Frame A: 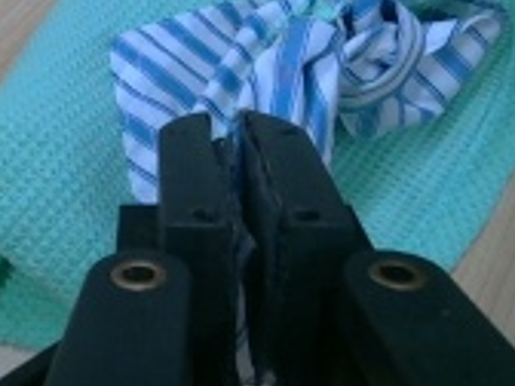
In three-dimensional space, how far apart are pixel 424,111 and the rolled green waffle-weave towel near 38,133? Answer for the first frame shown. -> I'd say 9.4 cm.
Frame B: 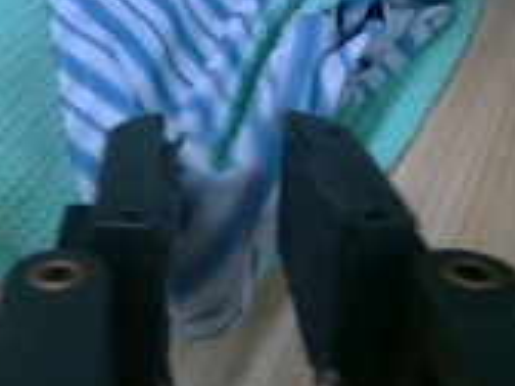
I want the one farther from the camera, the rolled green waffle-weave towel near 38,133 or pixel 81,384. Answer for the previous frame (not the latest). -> That would be the rolled green waffle-weave towel near 38,133.
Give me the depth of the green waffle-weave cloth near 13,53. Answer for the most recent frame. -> 14.2 cm or so.
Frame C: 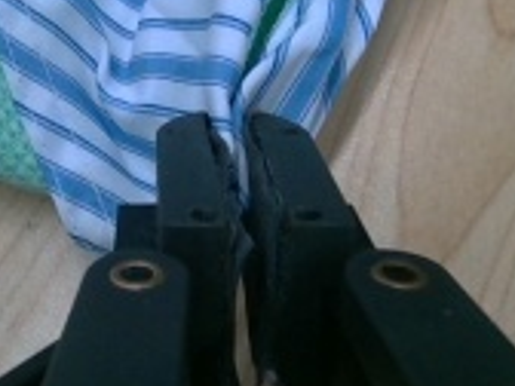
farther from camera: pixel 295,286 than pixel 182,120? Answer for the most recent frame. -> no
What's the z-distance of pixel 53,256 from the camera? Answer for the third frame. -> That's 12.1 cm.
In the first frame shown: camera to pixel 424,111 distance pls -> Close to 17.2 cm.
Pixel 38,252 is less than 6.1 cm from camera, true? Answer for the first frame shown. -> no
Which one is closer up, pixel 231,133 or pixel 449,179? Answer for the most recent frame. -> Pixel 231,133 is in front.
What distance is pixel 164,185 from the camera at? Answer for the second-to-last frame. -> Its depth is about 8.7 cm.
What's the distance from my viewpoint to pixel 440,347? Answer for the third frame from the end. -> About 6.4 cm from the camera.
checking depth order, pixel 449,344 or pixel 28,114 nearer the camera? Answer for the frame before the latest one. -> Pixel 449,344 is nearer the lens.
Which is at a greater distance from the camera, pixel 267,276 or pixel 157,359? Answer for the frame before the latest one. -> Pixel 267,276, I'd say.
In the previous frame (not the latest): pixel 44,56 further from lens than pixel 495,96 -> no
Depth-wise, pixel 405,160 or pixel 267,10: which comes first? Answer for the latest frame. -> Pixel 267,10 is the nearer one.
